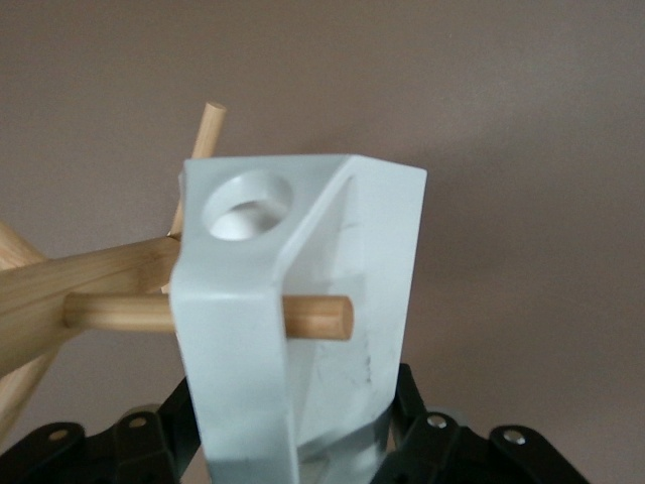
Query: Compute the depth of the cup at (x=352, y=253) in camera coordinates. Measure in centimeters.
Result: 10.8 centimeters
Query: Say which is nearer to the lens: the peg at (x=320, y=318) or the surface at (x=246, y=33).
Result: The peg at (x=320, y=318)
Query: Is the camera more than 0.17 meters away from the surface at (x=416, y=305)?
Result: Yes
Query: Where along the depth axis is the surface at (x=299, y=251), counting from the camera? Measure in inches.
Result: 3.7 inches
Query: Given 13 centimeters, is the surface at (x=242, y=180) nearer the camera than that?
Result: Yes
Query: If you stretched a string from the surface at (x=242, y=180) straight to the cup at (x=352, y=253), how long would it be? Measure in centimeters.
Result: 3.5 centimeters
